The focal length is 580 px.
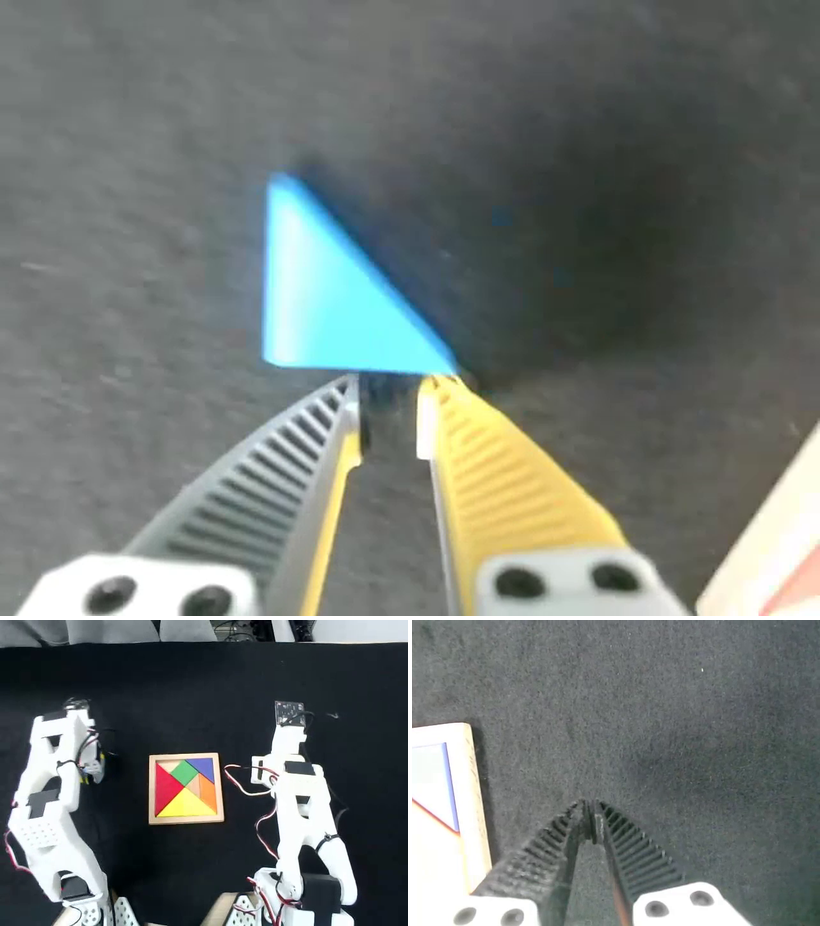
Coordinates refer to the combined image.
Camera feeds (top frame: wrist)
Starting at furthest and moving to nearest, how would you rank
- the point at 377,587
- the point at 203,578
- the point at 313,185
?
1. the point at 377,587
2. the point at 313,185
3. the point at 203,578

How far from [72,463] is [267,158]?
7.9cm

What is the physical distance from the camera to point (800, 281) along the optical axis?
0.101m

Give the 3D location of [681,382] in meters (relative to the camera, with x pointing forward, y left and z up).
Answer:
(0.112, -0.055, -0.016)

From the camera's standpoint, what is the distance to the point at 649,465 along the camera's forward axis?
0.405 ft

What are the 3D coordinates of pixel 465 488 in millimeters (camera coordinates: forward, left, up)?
(91, -11, -29)

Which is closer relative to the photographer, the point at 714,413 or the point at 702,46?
the point at 702,46

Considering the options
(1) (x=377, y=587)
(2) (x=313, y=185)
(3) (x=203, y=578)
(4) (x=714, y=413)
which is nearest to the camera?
(3) (x=203, y=578)

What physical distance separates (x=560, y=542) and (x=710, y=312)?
5.1 cm

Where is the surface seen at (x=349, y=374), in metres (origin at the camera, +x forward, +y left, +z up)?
(0.115, 0.009, -0.014)

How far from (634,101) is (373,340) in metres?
0.058

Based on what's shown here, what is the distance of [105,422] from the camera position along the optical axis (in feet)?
0.378

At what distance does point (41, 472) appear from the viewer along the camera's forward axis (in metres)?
0.123

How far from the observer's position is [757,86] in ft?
0.281

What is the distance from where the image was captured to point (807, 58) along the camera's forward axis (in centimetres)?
8.4

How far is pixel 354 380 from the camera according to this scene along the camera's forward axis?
0.367 ft

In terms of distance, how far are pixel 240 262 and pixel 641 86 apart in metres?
0.068

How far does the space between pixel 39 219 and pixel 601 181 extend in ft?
0.297

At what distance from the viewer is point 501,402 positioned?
116 mm

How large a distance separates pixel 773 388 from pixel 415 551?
0.084 m

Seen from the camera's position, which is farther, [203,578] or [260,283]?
[260,283]

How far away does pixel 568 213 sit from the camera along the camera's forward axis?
0.095 m

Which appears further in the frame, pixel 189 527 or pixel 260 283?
pixel 260 283
